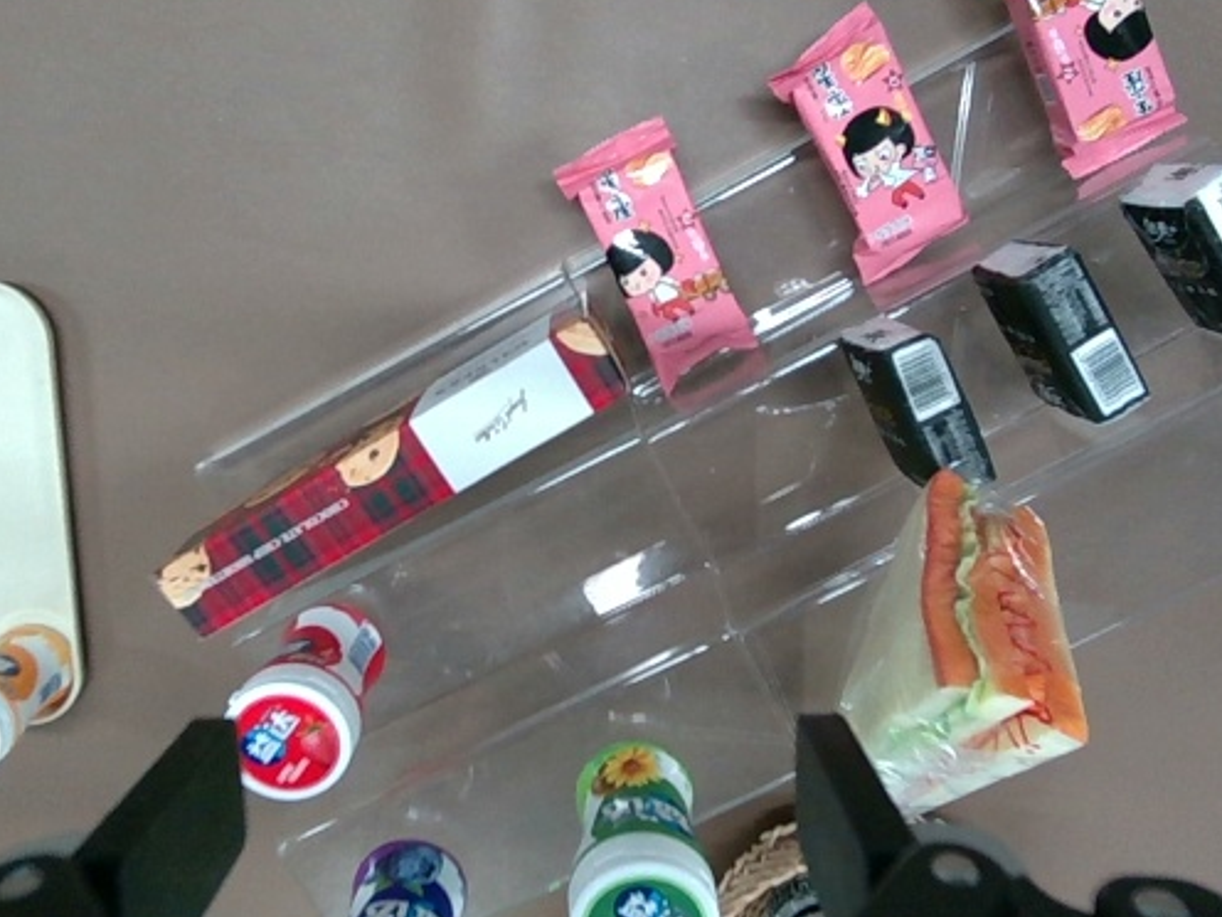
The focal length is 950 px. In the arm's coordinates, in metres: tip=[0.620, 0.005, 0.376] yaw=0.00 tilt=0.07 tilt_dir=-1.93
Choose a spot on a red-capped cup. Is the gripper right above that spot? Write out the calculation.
Red-capped cup: at (296, 730)
Where the gripper would land: (582, 400)
Offset right in the picture ≈ -0.119 m
Offset up in the picture ≈ -0.126 m
Picture right, in the arm's axes = (cos(yaw), sin(yaw)) = (cos(0.00), sin(0.00)) = (1.000, 0.000)
Picture up, in the arm's axes = (-sin(yaw), cos(yaw)) = (0.000, 1.000)
Move = offset right × picture right + offset up × picture up = -0.119 × (1.000, 0.000) + (-0.126) × (0.000, 1.000) = (-0.119, -0.126) m
Target = tip + move = (0.620, 0.005) + (-0.119, -0.126) = (0.501, -0.121) m
Length of the move = √((-0.119)² + (-0.126)²) = 0.173 m
Lined up (within 0.02 m)? 0.173 ≥ 0.02, so no
